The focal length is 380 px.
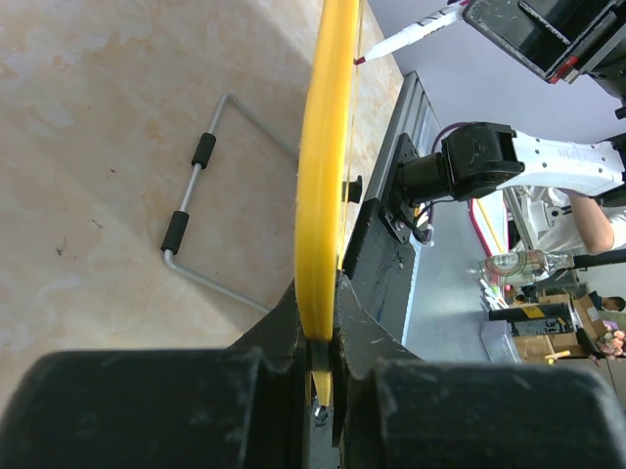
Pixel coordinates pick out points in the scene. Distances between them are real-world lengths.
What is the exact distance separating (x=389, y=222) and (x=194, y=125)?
0.286m

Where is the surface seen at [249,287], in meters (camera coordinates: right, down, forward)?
(-0.050, 0.039, 0.281)

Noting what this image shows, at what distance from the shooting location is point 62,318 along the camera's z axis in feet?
0.589

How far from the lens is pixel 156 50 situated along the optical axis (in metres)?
0.255

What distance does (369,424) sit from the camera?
0.031m

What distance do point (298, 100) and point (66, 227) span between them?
26.0 cm

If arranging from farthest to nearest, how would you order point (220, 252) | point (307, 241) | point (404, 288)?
point (404, 288) → point (220, 252) → point (307, 241)

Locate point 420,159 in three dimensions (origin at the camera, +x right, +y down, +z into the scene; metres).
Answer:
(0.135, -0.099, 0.503)

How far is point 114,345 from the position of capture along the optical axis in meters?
0.196

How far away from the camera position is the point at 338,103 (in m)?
0.073

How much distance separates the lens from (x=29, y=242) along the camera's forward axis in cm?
17.5

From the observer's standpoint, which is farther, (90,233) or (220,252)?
(220,252)

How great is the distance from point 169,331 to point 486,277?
741 mm

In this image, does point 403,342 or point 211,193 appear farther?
point 403,342

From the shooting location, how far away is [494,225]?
103.4 cm

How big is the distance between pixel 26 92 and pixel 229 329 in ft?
0.570

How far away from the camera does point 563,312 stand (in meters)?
0.694

